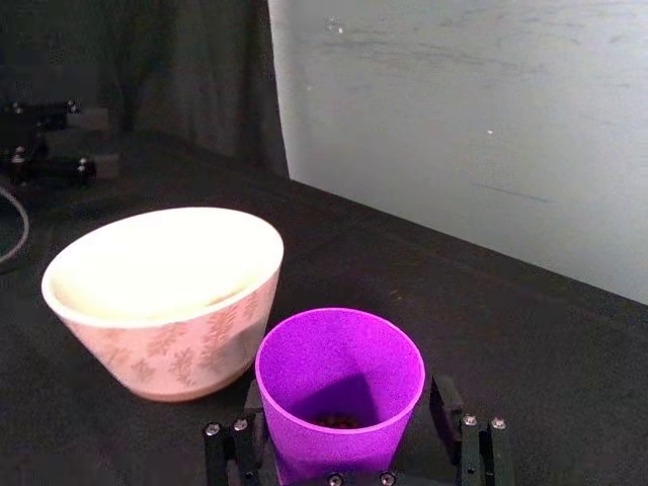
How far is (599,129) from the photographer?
541 mm

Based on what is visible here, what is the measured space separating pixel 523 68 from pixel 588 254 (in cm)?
29.8

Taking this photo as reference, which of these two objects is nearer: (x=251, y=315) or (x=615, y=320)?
(x=251, y=315)

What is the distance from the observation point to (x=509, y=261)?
36.8 cm

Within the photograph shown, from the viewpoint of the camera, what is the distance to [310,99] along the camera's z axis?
87.7 cm

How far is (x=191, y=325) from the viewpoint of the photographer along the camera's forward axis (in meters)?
0.189

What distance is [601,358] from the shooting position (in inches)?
10.68

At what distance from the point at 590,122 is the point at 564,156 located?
56 mm

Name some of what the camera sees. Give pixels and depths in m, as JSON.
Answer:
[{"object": "mung beans", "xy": [334, 419], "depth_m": 0.169}]

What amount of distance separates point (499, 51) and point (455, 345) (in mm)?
499

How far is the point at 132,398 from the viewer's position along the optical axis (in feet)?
0.785

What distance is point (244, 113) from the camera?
866 mm

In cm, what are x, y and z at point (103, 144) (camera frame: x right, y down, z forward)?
(-41.5, -18.8, 74.9)

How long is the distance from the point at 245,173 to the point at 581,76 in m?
0.480

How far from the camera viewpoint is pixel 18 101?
0.701m

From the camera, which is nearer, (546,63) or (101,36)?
(546,63)

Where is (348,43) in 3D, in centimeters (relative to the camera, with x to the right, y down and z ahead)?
(4.9, -38.4, 76.0)

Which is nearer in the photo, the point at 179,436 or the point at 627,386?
the point at 179,436
